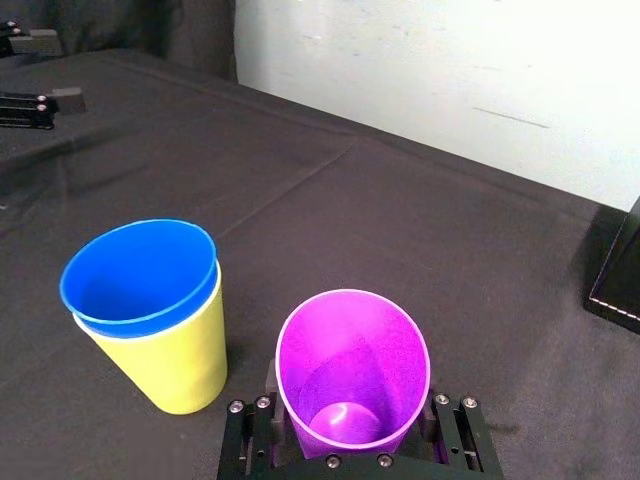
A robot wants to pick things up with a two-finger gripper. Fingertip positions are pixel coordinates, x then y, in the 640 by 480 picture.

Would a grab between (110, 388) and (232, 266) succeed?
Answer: Yes

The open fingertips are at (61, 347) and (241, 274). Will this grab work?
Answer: Yes

